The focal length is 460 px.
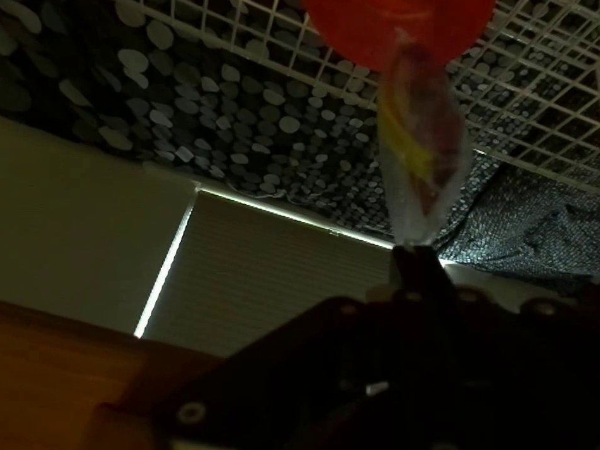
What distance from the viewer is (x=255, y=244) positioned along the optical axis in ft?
4.44

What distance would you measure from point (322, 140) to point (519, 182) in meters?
0.42

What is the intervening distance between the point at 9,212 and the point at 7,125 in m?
0.24

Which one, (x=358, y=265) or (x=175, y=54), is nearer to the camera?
(x=175, y=54)

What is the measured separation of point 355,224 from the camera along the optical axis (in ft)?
4.45

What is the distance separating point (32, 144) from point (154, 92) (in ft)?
1.59

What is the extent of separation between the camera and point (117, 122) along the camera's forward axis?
3.762 ft

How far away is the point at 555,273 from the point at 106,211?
1.24m

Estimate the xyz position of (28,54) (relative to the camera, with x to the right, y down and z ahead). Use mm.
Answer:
(-561, -354, 999)

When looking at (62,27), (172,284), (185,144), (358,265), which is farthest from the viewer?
(358,265)

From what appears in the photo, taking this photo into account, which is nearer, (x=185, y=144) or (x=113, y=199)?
(x=185, y=144)

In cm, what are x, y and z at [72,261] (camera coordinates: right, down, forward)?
(-58.6, 9.4, 124.1)

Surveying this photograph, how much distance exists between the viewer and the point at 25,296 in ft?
3.90

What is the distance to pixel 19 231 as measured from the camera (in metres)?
1.23

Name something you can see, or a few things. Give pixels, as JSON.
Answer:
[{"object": "bowl", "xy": [342, 28]}, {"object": "clear plastic bag", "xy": [423, 141]}]

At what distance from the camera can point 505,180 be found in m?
0.94

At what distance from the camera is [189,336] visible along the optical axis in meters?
1.25

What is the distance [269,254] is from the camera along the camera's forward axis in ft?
4.44
